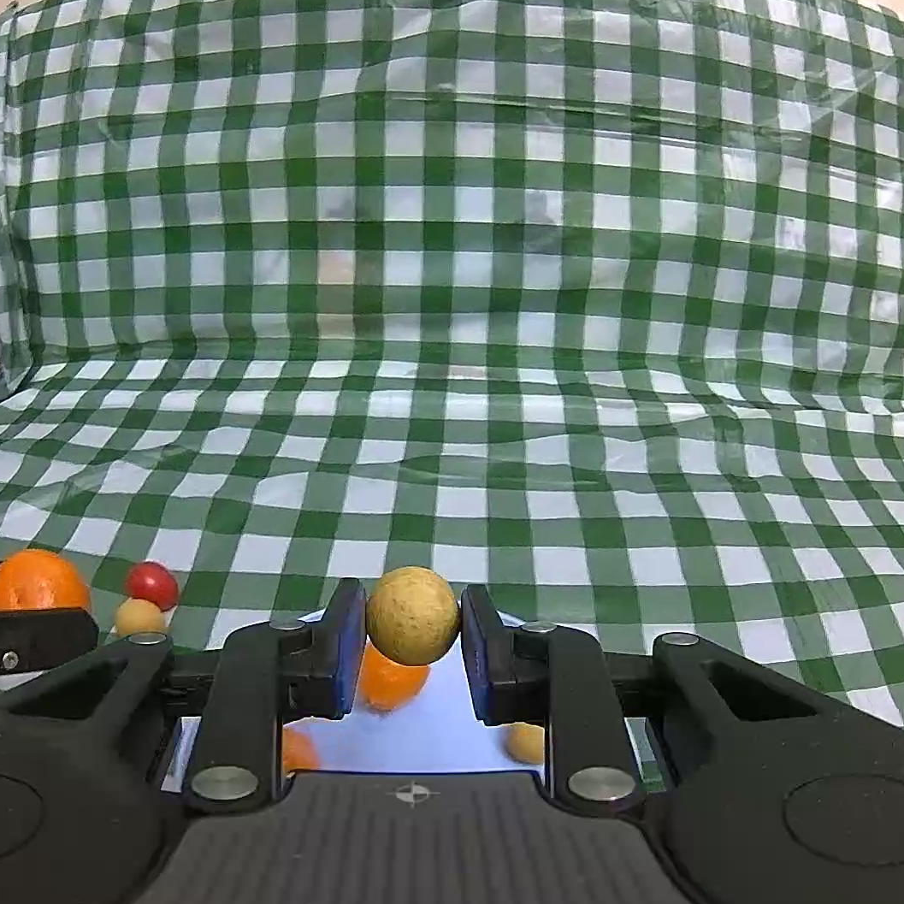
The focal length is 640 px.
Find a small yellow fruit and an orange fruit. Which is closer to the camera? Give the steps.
Small yellow fruit: at (412, 609), depth ≈ 13.2 cm
Orange fruit: at (32, 578), depth ≈ 17.6 cm
Depths: 13.2 < 17.6
Answer: small yellow fruit
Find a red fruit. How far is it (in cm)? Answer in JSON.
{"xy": [151, 582], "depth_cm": 35.0}
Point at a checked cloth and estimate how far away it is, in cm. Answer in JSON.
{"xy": [645, 289], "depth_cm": 55.9}
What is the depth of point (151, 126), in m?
0.522
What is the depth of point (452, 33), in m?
0.482
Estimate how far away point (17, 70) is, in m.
0.504
